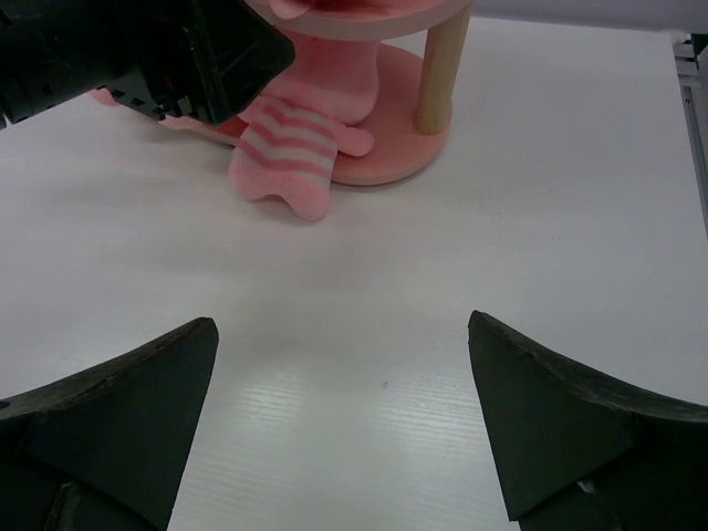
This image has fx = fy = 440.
Tell me the distance from the viewpoint to the spot at pixel <137, 456>. Give it in cm. Format: JSON

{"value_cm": 9.6}

Please determine whether the spot at pixel <560, 66> is closer to the camera than the spot at pixel <434, 315>. Format: JSON

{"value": false}

Let me check the distance from the spot at pixel <51, 247> to the spot at pixel <434, 315>. Give it in cm. Format: JSON

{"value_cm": 37.0}

what is distance of the spot at pixel <169, 160> to the camera
Give it in cm. Format: JSON

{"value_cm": 45.7}

Hey, which is nearer the camera, the spot at pixel <193, 99> or the spot at pixel <300, 62>? Format: JSON

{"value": "spot at pixel <193, 99>"}

Depth to the spot at pixel <51, 247>, please. Give it in cm. Format: JSON

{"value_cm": 41.8}

